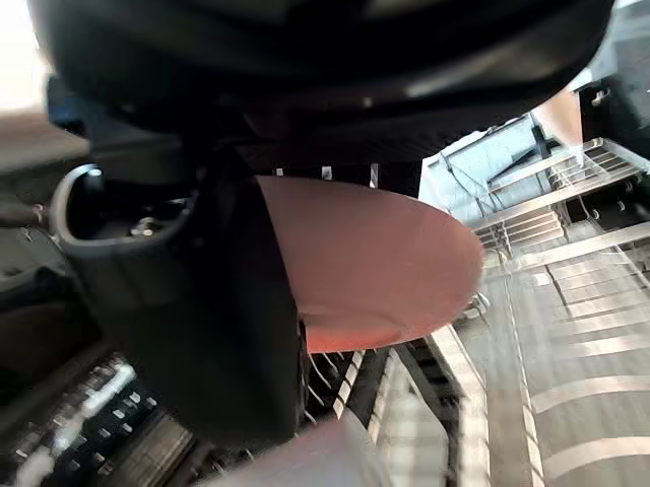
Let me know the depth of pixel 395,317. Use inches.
3.8
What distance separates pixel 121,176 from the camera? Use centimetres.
5.0
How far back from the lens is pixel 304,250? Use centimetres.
8.0
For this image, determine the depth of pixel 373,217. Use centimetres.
8.2
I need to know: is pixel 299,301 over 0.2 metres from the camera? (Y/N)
N.
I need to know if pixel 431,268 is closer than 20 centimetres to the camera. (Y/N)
Y.
